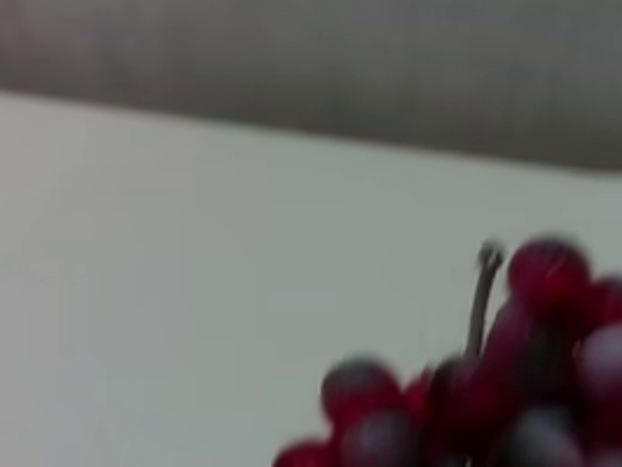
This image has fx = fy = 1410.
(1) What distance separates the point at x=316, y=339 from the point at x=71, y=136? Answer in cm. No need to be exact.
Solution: around 20 centimetres
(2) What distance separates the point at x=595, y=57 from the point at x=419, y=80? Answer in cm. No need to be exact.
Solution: around 7 centimetres
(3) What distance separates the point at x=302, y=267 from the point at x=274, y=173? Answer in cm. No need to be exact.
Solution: around 8 centimetres
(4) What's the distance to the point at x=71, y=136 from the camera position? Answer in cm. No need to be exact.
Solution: around 59 centimetres
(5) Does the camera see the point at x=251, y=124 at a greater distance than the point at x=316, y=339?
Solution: yep
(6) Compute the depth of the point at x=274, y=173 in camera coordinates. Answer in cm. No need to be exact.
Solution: around 54 centimetres
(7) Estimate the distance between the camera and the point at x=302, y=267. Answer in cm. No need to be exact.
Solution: around 47 centimetres
